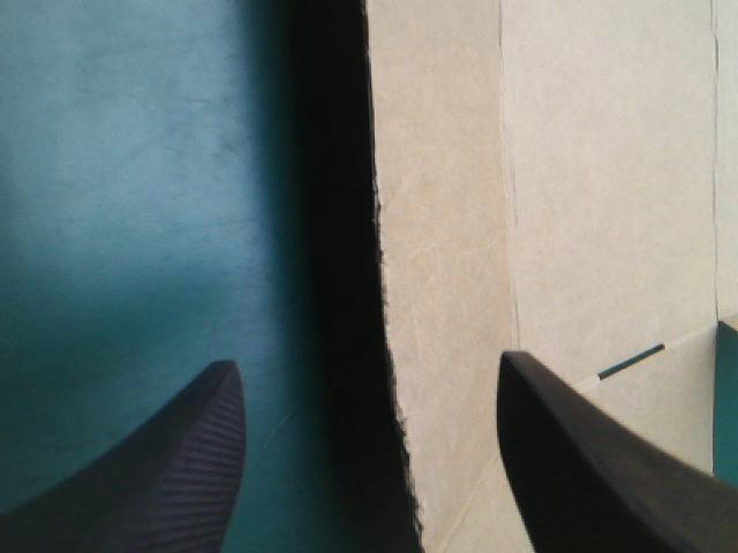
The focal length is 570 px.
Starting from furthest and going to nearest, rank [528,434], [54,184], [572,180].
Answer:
[572,180]
[54,184]
[528,434]

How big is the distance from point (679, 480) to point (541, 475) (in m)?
0.027

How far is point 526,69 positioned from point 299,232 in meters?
0.133

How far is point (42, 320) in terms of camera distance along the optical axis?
156 mm

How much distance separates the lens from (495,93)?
243mm

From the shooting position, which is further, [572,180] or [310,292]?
[572,180]

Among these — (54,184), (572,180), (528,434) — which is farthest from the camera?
(572,180)

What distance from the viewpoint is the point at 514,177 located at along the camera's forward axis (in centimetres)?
25.4

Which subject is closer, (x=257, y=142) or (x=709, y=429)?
(x=257, y=142)

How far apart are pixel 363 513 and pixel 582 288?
0.151m

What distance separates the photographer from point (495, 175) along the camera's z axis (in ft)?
0.801

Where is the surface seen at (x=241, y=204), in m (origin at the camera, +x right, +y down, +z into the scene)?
(-0.040, -0.014, 0.184)

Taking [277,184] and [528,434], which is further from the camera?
[277,184]

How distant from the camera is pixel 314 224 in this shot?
0.199 metres

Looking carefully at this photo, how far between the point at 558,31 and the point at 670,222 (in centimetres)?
13.4

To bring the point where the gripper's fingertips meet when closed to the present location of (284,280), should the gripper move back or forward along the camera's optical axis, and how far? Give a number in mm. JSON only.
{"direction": "forward", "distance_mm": 73}

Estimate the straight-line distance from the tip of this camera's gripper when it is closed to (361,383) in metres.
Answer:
0.095

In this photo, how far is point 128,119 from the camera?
0.165 m

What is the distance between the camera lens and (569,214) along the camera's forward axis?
276mm

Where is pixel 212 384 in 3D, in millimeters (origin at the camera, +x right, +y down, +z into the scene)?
(-27, 25, 103)

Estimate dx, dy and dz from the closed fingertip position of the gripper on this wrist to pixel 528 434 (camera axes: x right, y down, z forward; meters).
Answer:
(0.027, 0.001, -0.020)

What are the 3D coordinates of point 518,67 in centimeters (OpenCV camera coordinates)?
(6.7, -7.9, 25.1)

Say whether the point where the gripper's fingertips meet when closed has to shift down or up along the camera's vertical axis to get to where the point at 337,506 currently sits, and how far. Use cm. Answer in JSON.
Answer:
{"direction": "down", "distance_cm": 6.3}

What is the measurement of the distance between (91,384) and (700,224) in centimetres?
33.6

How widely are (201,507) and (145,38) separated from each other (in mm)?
134

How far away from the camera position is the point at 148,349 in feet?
0.563

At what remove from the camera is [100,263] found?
0.537 feet
